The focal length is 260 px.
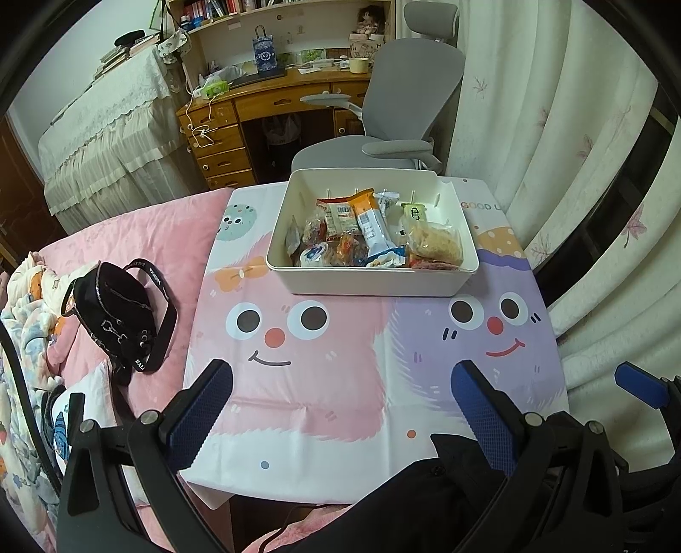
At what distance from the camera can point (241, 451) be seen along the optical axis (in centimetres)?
31.1

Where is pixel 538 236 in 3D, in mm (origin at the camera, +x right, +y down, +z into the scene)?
(396, -104, 404)

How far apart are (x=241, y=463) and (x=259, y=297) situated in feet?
0.914

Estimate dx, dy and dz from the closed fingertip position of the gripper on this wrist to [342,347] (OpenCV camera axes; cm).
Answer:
(0.6, 5.4, 25.6)

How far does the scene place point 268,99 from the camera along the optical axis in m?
1.000

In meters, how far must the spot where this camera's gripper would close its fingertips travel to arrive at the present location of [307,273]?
0.247

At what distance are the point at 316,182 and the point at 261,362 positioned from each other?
36.0 cm

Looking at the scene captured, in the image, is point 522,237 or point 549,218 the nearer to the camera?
point 549,218

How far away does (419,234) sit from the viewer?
39.1 cm

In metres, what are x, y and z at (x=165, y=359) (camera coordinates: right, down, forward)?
(-0.414, 0.168, 0.511)

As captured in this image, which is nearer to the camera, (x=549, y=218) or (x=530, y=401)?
(x=530, y=401)

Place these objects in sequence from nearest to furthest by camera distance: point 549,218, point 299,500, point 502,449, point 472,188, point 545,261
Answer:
point 502,449 → point 299,500 → point 549,218 → point 545,261 → point 472,188

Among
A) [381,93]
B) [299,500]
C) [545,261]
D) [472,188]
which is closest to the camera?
[299,500]

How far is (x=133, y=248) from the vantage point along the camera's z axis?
0.706 m

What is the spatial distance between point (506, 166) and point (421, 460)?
2.017ft

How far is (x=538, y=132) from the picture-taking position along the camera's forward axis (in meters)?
0.322

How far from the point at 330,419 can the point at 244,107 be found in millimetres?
1362

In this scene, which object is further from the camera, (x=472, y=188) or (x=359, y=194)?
(x=472, y=188)

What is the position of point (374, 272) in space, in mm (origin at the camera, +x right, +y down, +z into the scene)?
(49, -22, 355)

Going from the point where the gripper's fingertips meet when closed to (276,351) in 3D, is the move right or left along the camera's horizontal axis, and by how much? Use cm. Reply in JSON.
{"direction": "left", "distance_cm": 9.7}

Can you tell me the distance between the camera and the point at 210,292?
45.2cm

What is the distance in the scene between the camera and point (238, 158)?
1.279 meters

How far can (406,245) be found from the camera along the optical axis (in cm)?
40.3

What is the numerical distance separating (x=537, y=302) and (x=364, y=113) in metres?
0.995

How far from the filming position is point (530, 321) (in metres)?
0.379

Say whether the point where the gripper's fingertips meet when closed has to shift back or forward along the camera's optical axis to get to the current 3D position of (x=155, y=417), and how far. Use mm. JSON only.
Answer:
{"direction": "back", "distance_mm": 66}

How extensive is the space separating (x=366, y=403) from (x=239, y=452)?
202 millimetres
